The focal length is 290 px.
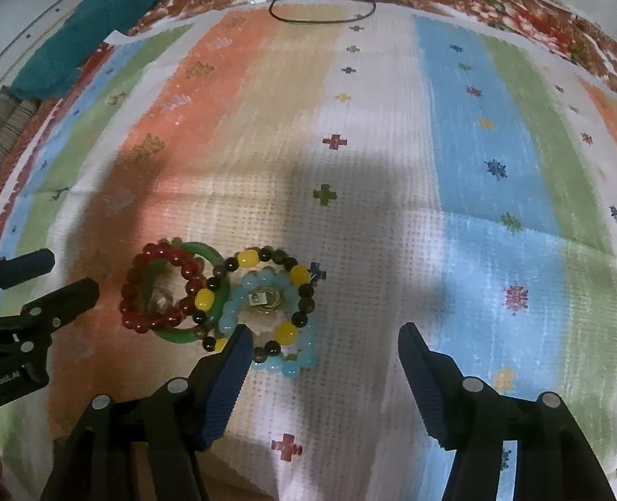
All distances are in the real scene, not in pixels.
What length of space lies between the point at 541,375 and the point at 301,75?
1.141 ft

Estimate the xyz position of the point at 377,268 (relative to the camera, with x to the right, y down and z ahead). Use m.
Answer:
(0.044, 0.012, 0.178)

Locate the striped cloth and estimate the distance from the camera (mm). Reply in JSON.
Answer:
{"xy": [516, 189], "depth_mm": 189}

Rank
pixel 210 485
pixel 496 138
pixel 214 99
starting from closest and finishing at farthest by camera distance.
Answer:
pixel 210 485 → pixel 496 138 → pixel 214 99

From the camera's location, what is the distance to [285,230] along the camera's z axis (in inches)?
7.68

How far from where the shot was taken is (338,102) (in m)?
0.239

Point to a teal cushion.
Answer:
(99, 19)

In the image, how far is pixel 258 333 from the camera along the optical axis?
0.171m

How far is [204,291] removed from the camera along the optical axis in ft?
0.574

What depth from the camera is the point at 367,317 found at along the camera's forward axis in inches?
6.58

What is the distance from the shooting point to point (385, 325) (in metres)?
0.164

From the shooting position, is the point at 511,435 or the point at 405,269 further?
the point at 405,269

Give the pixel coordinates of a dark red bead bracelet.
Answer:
(145,259)

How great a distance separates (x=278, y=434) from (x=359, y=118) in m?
0.250

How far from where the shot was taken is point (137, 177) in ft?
0.757

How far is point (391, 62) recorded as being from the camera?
263 millimetres

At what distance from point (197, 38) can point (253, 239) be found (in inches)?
15.21

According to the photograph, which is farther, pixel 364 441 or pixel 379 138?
pixel 379 138

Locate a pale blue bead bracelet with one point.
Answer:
[284, 367]

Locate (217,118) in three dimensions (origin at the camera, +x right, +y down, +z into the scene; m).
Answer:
(-0.090, -0.129, 0.248)

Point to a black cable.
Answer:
(322,22)

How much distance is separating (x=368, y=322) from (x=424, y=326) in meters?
0.035

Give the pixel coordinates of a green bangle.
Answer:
(202,249)
